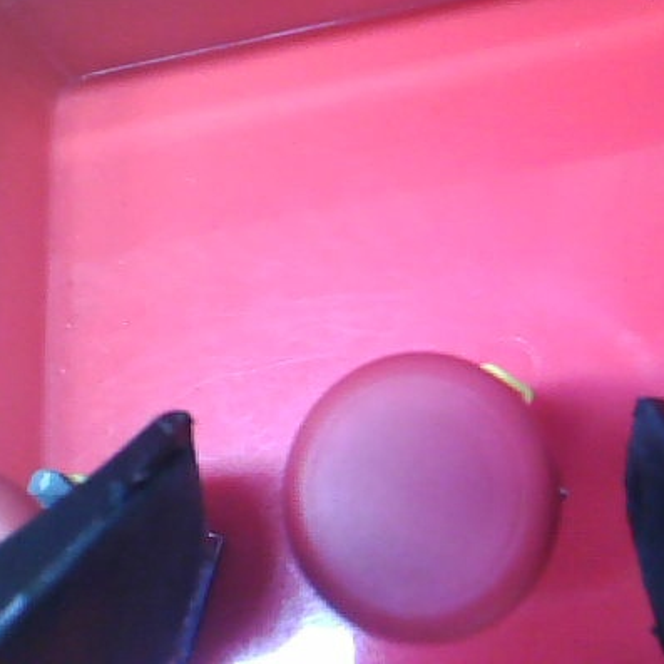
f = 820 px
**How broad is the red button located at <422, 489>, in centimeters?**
around 3.6 cm

